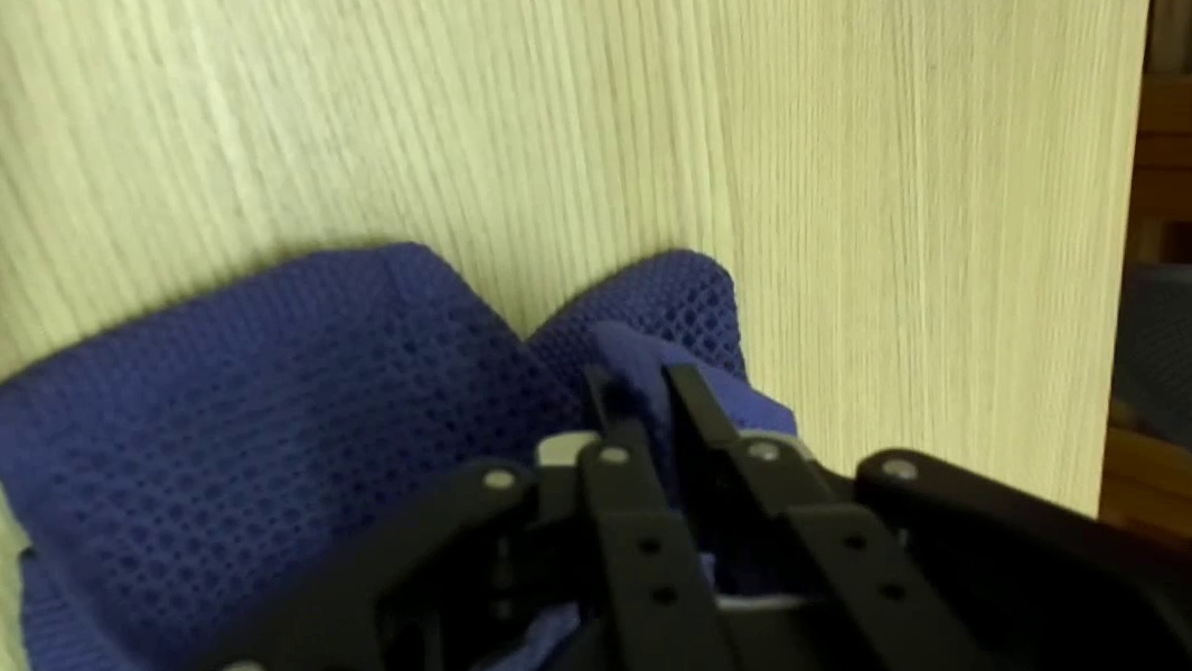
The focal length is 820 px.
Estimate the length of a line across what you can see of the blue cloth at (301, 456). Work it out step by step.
Actual size ≈ 17.7 cm
Edges: (24, 588), (713, 262)
Size in pixels = √((713 - 24)² + (588 - 262)²) = 762 px
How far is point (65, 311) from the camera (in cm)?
15.5
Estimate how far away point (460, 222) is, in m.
0.194
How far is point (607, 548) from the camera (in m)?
0.099
